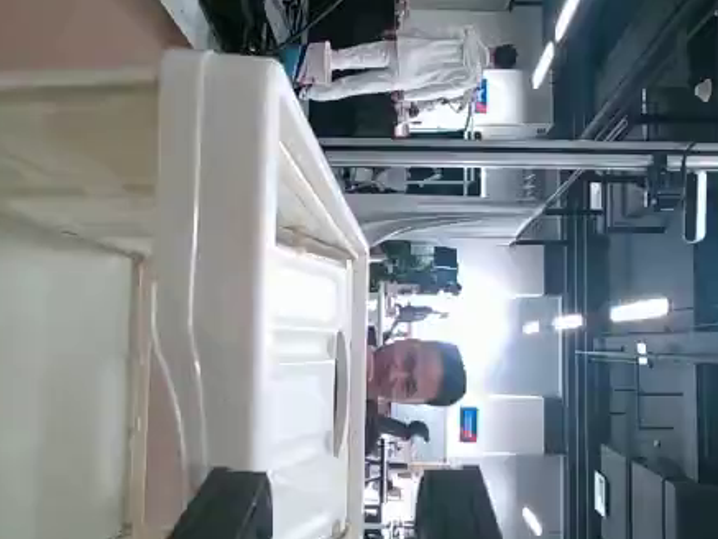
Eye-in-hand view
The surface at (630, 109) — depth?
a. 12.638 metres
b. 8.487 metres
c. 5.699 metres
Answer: c
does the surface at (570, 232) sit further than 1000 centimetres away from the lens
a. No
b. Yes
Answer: a
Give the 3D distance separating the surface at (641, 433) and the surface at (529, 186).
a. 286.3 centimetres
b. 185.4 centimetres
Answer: a
